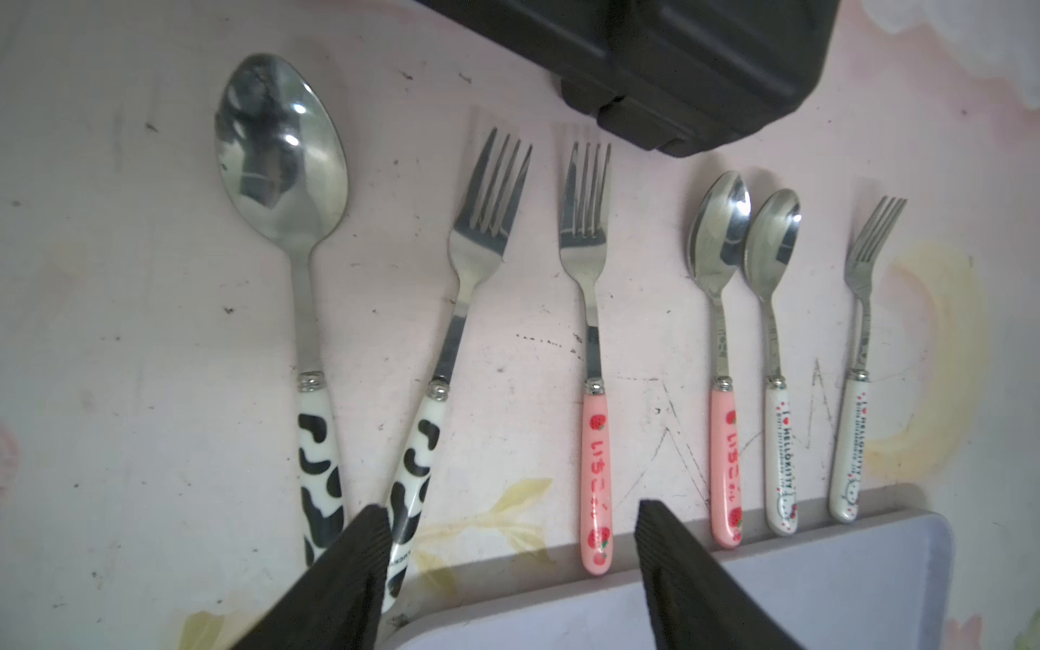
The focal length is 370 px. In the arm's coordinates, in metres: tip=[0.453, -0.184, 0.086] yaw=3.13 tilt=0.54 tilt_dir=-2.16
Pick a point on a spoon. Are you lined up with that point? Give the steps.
Spoon: at (774, 228)
Where the gripper would land: (468, 439)
Offset right in the image ~ 0.151 m
Offset up in the image ~ 0.089 m
Image right, in the arm's axes = (cos(yaw), sin(yaw)) = (cos(3.13), sin(3.13)) = (-1.000, 0.012)
Image up, in the arm's axes = (-sin(yaw), cos(yaw)) = (-0.012, -1.000)
Move = offset right * image right + offset up * image up = 0.151 * (-1.000, 0.012) + 0.089 * (-0.012, -1.000) = (-0.152, -0.087) m
Target = tip + move = (0.453, -0.184) + (-0.152, -0.087) = (0.301, -0.271) m
Distance to move = sqrt((-0.152)**2 + (-0.087)**2) = 0.175 m
Lined up (within 0.02 m)? 0.175 >= 0.02, so no
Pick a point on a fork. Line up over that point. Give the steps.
Fork: at (846, 475)
Where the gripper would land: (468, 439)
Offset right in the image ~ 0.227 m
Offset up in the image ~ -0.043 m
Image right, in the arm's axes = (cos(yaw), sin(yaw)) = (cos(3.13), sin(3.13)) = (-1.000, 0.012)
Image up, in the arm's axes = (-sin(yaw), cos(yaw)) = (-0.012, -1.000)
Move = offset right * image right + offset up * image up = 0.227 * (-1.000, 0.012) + (-0.043) * (-0.012, -1.000) = (-0.226, 0.046) m
Target = tip + move = (0.453, -0.184) + (-0.226, 0.046) = (0.227, -0.138) m
Distance to move = sqrt((-0.226)**2 + 0.046**2) = 0.231 m
Already lined up (within 0.02 m)? 0.231 >= 0.02, so no
